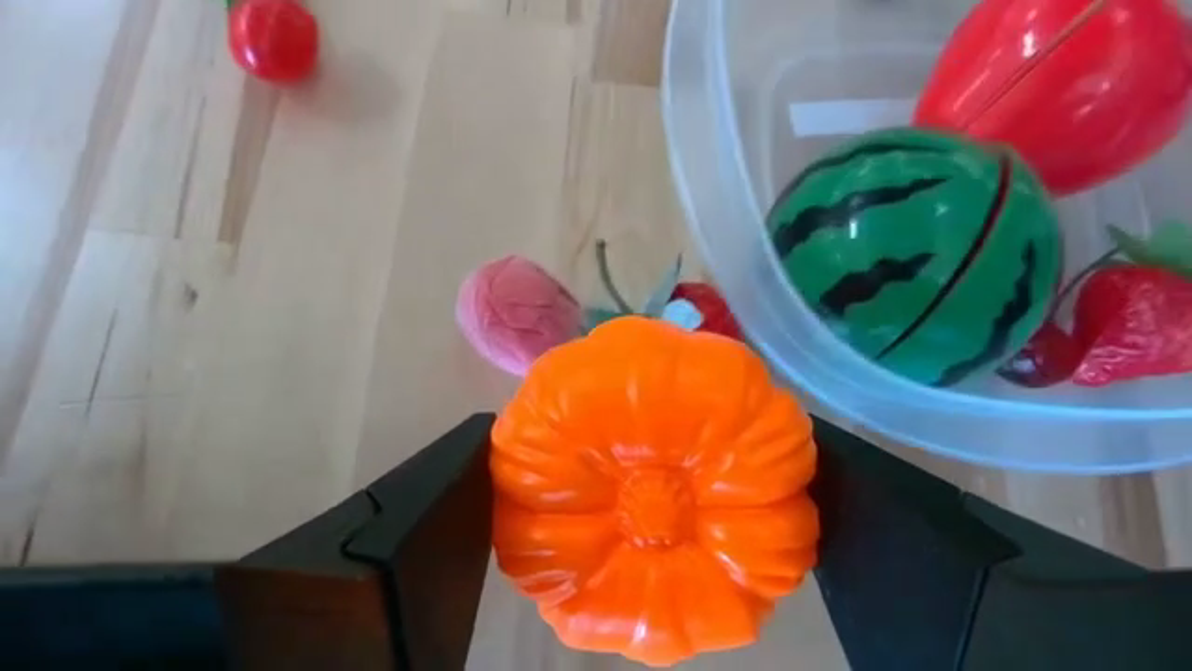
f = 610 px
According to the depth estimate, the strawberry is 6 inches from the camera.
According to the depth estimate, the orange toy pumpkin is 3 inches from the camera.
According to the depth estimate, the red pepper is 6 inches from the camera.
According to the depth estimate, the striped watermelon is 5 inches from the camera.
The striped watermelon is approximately 2 inches in width.
